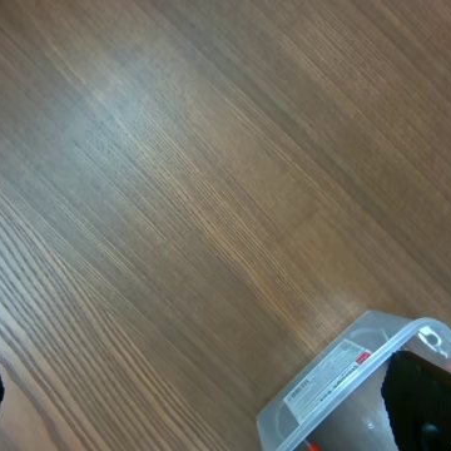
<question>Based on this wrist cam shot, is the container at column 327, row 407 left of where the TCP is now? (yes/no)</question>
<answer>no</answer>
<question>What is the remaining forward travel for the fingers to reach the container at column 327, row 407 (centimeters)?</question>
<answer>13.9 cm ahead.</answer>
